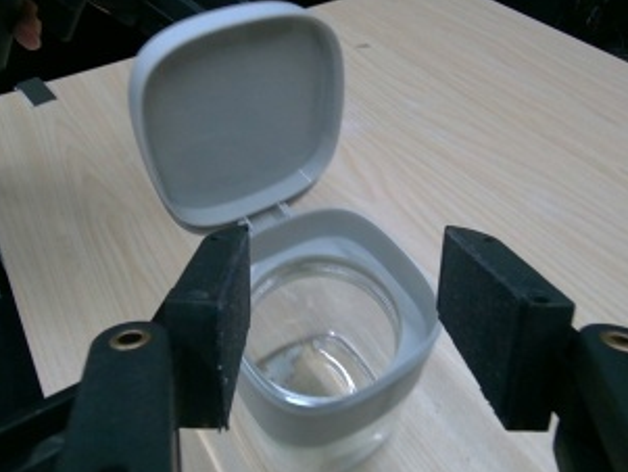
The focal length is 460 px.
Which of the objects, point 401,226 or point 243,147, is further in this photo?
point 401,226

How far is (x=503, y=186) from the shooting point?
0.349 metres

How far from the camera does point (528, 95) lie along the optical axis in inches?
17.04

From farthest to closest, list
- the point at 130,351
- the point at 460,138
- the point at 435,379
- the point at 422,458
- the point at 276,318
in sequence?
the point at 460,138
the point at 276,318
the point at 435,379
the point at 422,458
the point at 130,351

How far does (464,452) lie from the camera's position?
224mm

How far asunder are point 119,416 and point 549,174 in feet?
1.240

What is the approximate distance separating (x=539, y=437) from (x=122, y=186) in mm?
311

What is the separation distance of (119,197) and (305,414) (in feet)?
0.831

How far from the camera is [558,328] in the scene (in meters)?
0.073

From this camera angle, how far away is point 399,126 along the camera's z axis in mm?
395

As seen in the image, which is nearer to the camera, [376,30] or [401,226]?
[401,226]

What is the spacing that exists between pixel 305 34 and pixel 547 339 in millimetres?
119

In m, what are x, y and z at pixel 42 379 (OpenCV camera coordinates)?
(-0.146, 0.077, 0.241)

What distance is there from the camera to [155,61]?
0.127 meters

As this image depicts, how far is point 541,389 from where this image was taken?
76 millimetres

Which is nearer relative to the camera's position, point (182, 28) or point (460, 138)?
point (182, 28)

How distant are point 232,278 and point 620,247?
32.2 centimetres

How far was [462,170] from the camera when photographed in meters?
0.359

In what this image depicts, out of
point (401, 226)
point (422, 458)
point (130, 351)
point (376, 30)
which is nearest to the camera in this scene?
point (130, 351)

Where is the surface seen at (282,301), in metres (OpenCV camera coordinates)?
(-0.019, 0.040, 0.275)

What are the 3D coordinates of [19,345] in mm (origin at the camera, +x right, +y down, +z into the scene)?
(-183, 68, 278)

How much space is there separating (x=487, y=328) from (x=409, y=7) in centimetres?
55.7

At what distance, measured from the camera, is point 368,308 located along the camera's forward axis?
0.274 meters
